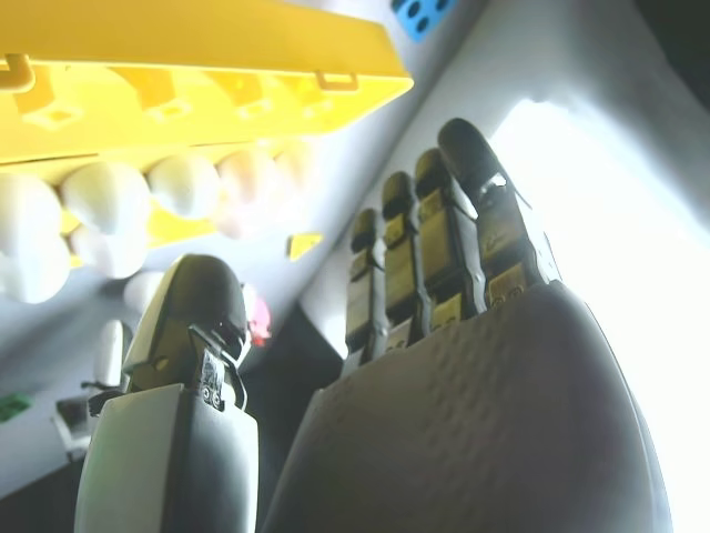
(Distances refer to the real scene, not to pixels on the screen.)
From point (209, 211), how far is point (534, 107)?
25.3 centimetres

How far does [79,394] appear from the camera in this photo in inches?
17.04

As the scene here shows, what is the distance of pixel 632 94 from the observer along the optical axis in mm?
256

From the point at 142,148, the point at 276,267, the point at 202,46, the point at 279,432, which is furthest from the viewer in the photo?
the point at 279,432

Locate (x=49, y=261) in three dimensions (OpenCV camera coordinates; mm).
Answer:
(-159, -7, 172)

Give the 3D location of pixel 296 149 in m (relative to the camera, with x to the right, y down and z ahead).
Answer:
(-0.056, -0.090, 0.254)

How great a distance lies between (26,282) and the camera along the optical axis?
16.9 cm

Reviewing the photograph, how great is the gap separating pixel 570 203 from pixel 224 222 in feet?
0.874

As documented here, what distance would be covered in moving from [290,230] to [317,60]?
25.6 cm

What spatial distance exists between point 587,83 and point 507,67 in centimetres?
6.6

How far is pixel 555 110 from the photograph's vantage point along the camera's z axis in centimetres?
27.3

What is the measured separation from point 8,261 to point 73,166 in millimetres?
52

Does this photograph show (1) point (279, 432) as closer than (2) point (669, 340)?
No

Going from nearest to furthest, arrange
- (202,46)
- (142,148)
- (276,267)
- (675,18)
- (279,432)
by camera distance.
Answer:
(202,46) < (142,148) < (675,18) < (276,267) < (279,432)

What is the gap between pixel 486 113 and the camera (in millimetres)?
316

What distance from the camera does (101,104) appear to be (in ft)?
0.538

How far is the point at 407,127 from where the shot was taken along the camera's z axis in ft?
1.262

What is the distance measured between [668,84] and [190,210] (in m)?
0.337

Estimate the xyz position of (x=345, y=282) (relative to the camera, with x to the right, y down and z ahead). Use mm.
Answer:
(-46, 9, 550)

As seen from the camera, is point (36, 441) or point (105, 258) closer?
point (105, 258)

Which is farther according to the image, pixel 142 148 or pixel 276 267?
pixel 276 267

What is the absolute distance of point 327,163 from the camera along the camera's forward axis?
345mm

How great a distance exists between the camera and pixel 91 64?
0.351 feet
